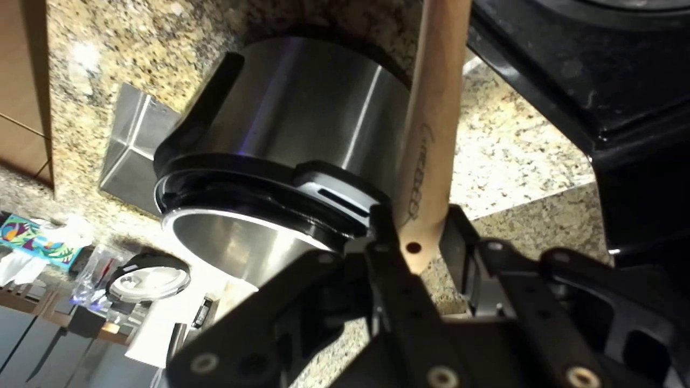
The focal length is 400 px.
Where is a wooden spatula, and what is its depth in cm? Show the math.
Position in the image: (433, 123)
Opposite edges: (403, 132), (455, 138)
Span in pixels = sqrt((455 - 403)**2 + (138 - 132)**2) = 52 px
Physical span ~ 2.0 cm
Distance from the camera = focal length * physical span / span in pixels = 400 * 2.0 / 52 = 15.4 cm
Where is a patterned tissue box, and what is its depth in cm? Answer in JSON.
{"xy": [41, 242], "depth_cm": 128.3}
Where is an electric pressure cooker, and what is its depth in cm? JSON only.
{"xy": [312, 102], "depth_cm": 31.9}
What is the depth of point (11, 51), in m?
1.138
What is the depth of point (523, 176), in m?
0.493
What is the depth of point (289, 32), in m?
0.400
